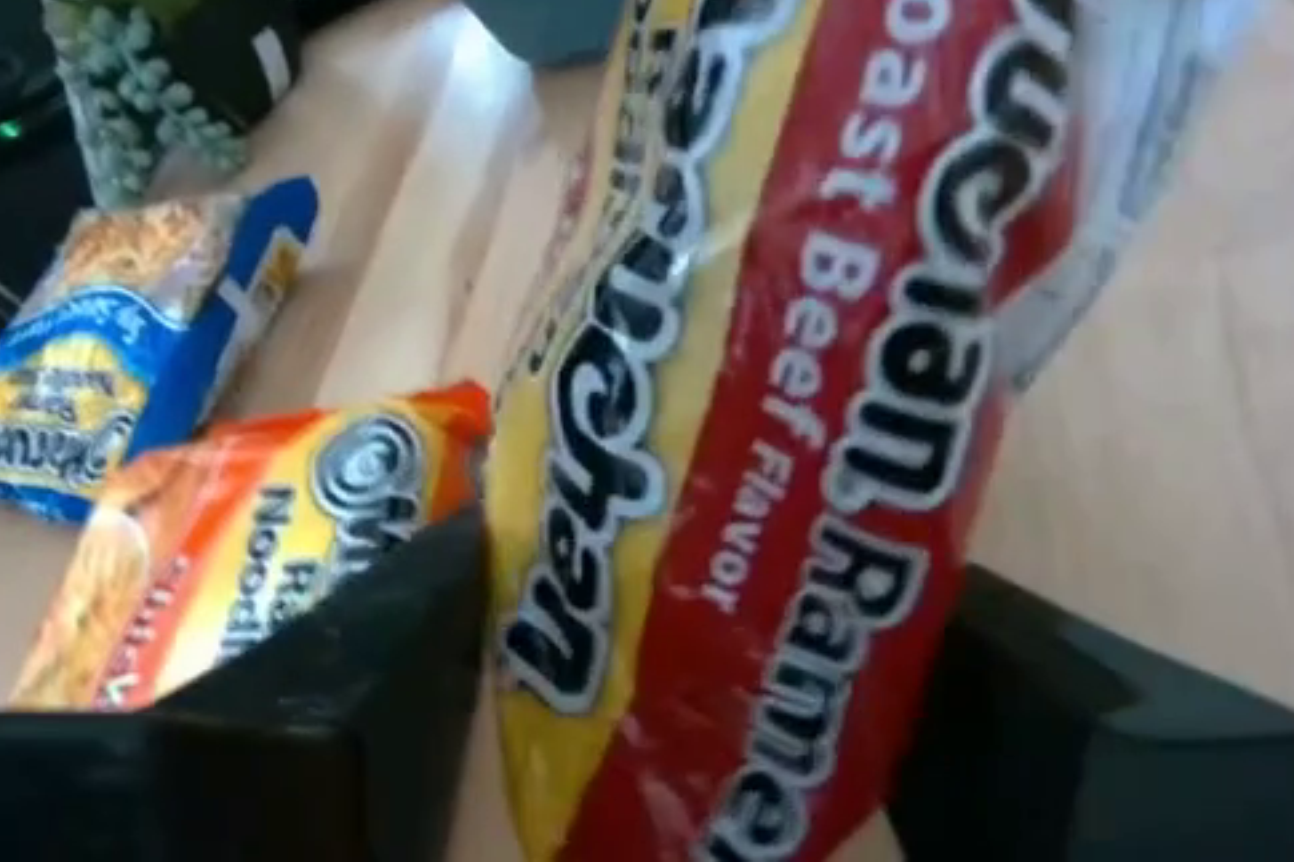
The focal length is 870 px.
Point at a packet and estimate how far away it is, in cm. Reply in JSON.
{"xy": [249, 516], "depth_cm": 16.8}
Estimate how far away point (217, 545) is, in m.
0.167
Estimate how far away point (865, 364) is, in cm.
6.4
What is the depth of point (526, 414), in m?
0.085
